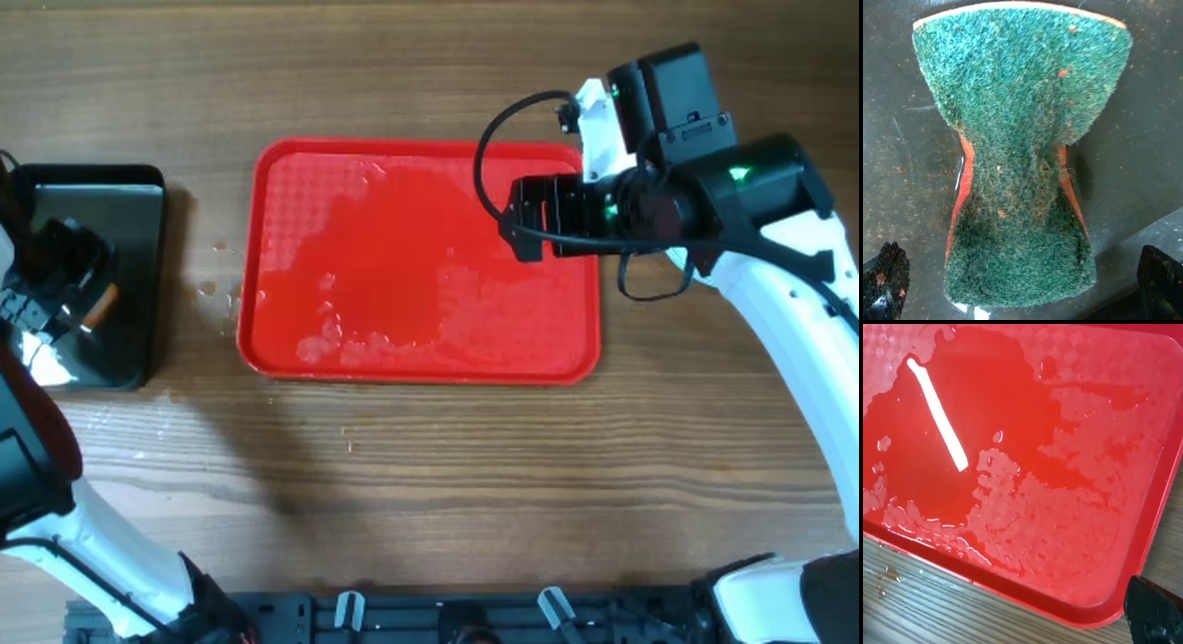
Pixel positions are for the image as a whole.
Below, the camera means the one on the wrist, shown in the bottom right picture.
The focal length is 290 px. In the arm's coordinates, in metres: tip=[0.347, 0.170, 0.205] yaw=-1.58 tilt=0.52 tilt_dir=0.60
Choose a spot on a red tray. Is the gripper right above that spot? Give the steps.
Red tray: at (1104, 430)
Where the gripper would land: (1052, 516)
Gap right in the picture ≈ 0.048 m
Gap up in the picture ≈ 0.086 m
Picture right, in the arm's axes = (cos(yaw), sin(yaw)) = (cos(-1.58), sin(-1.58)) = (-0.009, -1.000)
Picture up, in the arm's axes = (-sin(yaw), cos(yaw)) = (1.000, -0.009)
Move = gap right · picture right + gap up · picture up = 0.048 · (-0.009, -1.000) + 0.086 · (1.000, -0.009) = (0.086, -0.049) m
Goal = tip + move = (0.347, 0.170) + (0.086, -0.049) = (0.433, 0.121) m
Length of the move = √(0.086² + (-0.049)²) = 0.099 m
Lined up (within 0.02 m)? 0.099 ≥ 0.02, so no
